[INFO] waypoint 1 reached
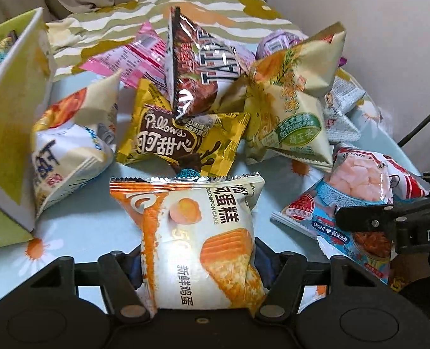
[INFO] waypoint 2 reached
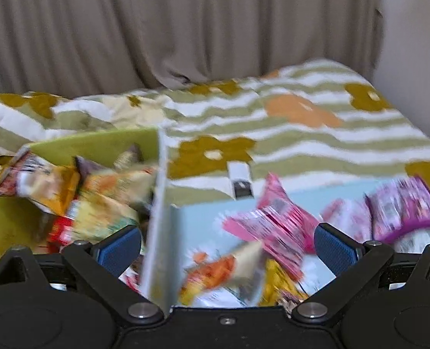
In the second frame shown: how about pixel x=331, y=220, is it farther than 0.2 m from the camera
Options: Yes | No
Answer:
Yes
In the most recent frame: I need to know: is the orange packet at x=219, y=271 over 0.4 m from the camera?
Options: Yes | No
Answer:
No
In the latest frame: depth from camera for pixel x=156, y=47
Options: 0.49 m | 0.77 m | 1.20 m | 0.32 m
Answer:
1.20 m
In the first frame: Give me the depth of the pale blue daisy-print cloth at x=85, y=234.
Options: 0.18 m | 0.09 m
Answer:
0.18 m
